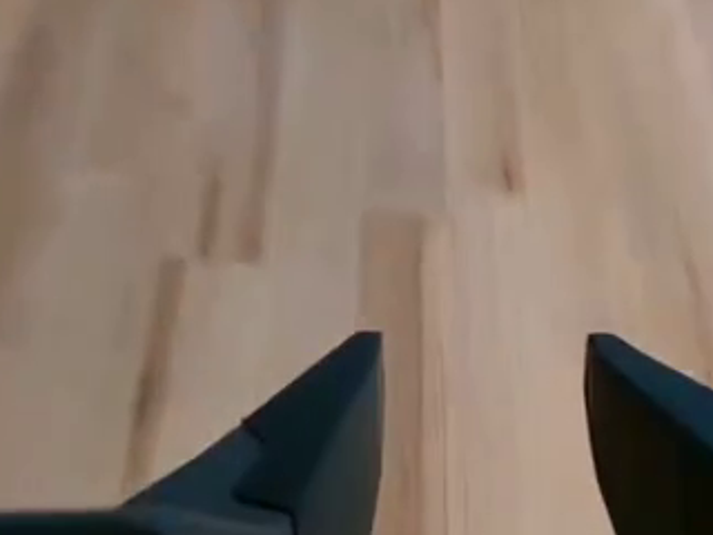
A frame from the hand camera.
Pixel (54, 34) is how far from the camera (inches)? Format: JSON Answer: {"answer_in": 14.3}
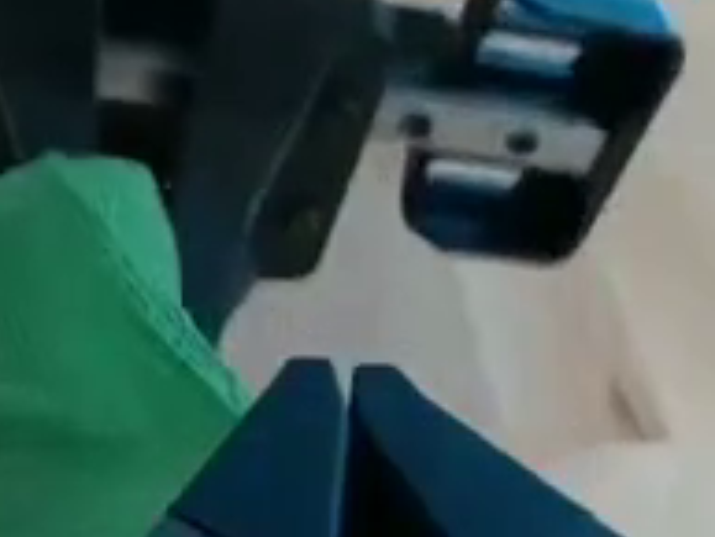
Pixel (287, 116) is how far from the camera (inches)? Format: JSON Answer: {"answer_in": 7.1}
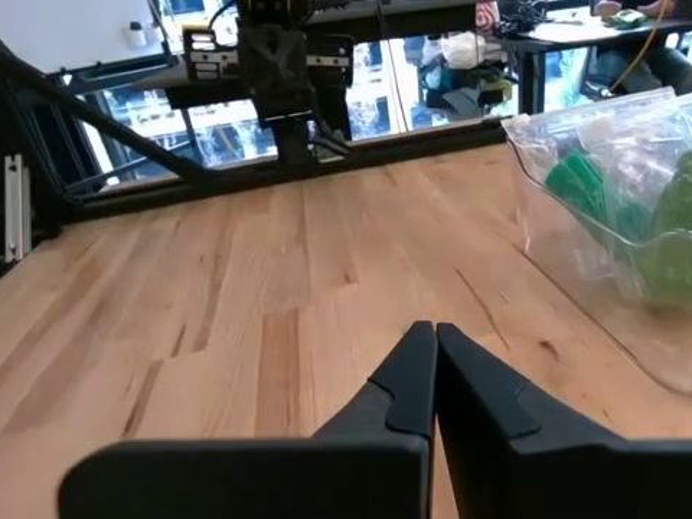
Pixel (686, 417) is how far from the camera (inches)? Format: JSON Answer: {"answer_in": 9.3}
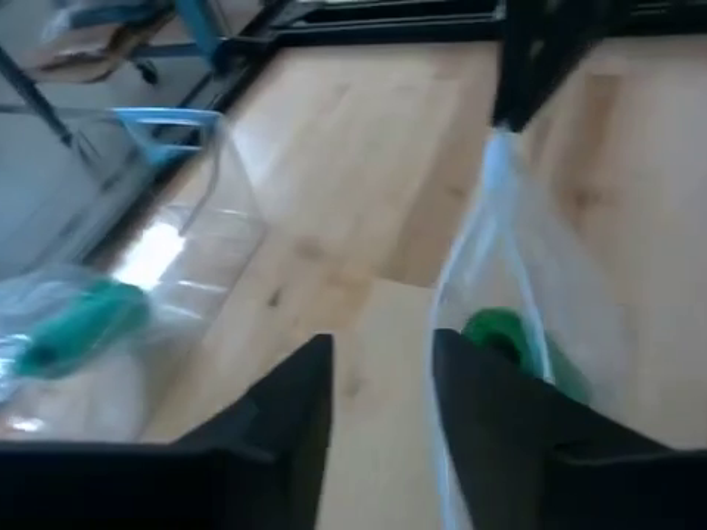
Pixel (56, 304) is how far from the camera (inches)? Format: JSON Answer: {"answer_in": 12.5}
